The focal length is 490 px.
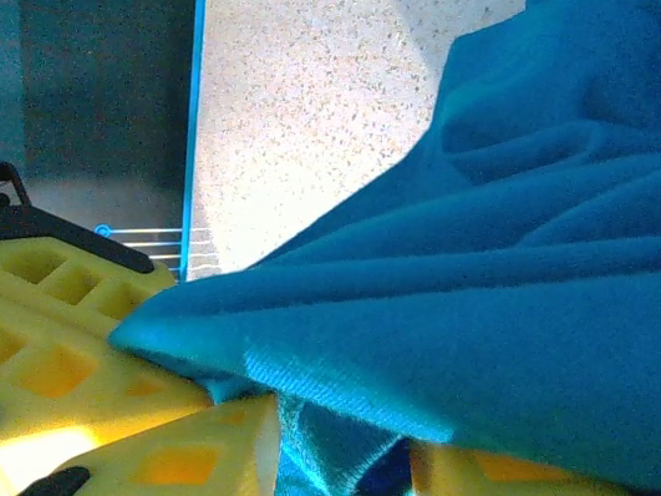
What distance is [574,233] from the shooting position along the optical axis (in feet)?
0.274

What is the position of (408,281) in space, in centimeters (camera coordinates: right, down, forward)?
(1.2, 0.5, 7.5)

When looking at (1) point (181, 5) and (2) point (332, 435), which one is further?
(1) point (181, 5)

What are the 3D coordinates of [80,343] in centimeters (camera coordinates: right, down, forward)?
(-4.6, 1.8, 9.0)

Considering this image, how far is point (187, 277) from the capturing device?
593 millimetres

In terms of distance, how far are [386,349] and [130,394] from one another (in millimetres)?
49

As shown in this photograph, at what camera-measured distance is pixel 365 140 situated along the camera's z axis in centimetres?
27.3

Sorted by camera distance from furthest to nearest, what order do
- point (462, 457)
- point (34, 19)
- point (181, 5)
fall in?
1. point (181, 5)
2. point (34, 19)
3. point (462, 457)

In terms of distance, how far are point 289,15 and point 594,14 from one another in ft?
0.845

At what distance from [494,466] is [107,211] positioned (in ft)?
1.968

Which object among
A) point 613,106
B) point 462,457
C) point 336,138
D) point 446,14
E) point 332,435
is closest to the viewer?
point 462,457

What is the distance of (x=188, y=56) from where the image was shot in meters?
0.575

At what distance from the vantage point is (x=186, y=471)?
0.241 ft

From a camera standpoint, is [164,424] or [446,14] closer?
[164,424]

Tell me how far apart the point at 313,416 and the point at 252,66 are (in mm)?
370

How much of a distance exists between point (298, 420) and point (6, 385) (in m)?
0.049

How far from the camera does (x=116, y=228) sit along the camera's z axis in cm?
59.7

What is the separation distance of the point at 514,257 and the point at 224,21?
0.456m

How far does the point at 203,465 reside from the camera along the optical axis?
72mm

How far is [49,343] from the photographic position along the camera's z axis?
3.48 inches

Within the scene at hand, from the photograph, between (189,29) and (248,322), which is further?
(189,29)

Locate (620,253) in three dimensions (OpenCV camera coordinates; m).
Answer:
(0.044, 0.001, 0.074)

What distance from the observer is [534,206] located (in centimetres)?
9.3
